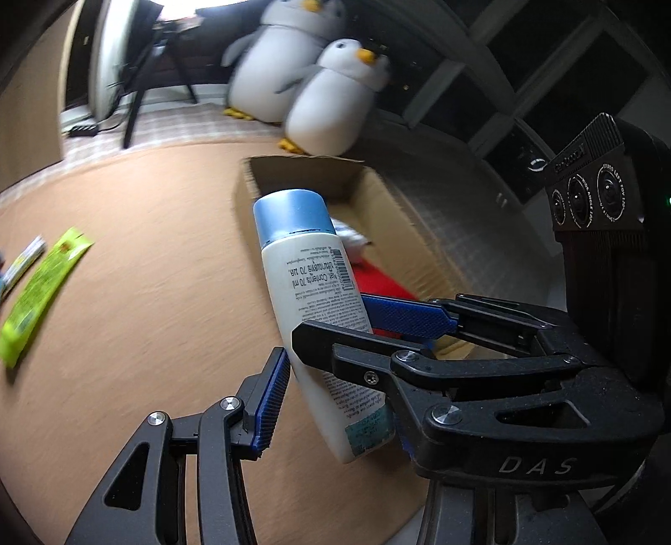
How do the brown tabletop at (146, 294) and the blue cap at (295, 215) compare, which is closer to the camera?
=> the blue cap
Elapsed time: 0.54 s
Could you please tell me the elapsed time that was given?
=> 0.54 s
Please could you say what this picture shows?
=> The picture shows a black gripper at a white bottle with a blue cap, near an open cardboard box on a brown surface, with two penguin figures behind.
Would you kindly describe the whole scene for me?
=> A black gripper with blue pads is positioned around a white bottle with a blue cap, above a brown surface with an open cardboard box. A bright green packet lies off to the left. In the background there are two large penguin figures, a tripod-like stand and a checked floor.
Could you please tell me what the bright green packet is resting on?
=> The brown tabletop
